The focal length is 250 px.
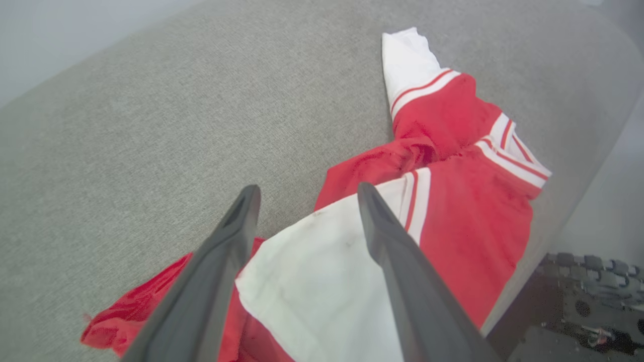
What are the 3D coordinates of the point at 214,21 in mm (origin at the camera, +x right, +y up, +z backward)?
(-134, 194, -307)

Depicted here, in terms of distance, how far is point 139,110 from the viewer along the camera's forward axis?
0.241 meters

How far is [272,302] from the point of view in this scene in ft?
0.516

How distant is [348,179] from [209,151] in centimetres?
12.6

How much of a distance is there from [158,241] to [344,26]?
0.975 ft

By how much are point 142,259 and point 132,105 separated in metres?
0.159

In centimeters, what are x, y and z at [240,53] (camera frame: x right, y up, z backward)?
(-9.0, 13.7, -27.5)

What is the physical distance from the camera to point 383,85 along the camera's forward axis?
254mm

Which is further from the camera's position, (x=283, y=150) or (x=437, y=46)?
(x=437, y=46)

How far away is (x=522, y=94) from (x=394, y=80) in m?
0.153

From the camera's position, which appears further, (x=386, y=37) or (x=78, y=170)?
(x=386, y=37)

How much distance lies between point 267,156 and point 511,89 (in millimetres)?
276

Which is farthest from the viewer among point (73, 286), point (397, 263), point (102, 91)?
point (102, 91)

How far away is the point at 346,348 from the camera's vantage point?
0.510 ft

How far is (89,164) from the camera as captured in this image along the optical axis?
0.216 m

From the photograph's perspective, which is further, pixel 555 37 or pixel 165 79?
pixel 555 37

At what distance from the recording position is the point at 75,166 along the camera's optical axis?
0.215 m

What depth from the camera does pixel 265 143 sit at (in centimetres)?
22.3

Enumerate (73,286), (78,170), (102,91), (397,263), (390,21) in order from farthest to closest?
1. (390,21)
2. (102,91)
3. (78,170)
4. (73,286)
5. (397,263)

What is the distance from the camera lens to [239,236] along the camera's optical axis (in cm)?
8.1

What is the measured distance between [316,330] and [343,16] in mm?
334

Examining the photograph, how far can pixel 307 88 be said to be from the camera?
0.251m

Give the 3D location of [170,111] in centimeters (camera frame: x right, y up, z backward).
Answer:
(-14.6, 6.1, -23.9)
